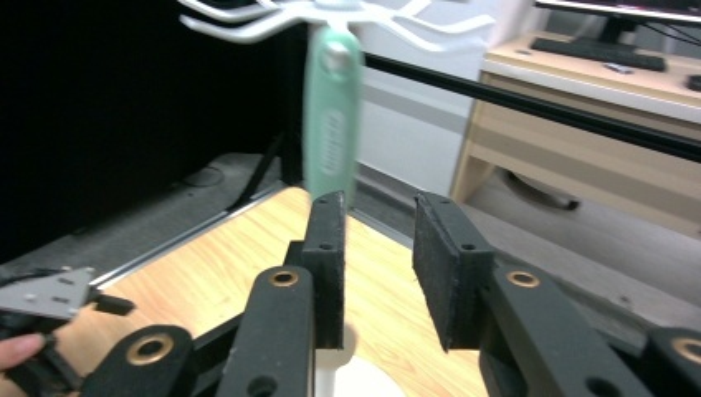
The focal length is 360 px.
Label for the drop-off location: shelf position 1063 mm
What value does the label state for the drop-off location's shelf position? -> 1063 mm
Which one is more distant from the lens: the point at (116,146) or the point at (286,171)? -> point at (286,171)
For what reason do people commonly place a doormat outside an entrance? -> People commonly place a doormat outside an entrance so that visitors may wipe dirt and moisture from their shoes.
How far into the scene is the point at (546,131), counting from the camera in feet? Round it. Number only. -> 4
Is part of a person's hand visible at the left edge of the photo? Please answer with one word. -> Yes
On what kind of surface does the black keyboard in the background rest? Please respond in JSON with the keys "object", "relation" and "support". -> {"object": "black keyboard", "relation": "on", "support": "light wooden desk"}
Please verify whether the lens is less than 0.63 ft from the point at (53,300). -> no
Depth-wise, the black bar near (538,103) or the wooden desk near (597,157): which comes first? -> black bar
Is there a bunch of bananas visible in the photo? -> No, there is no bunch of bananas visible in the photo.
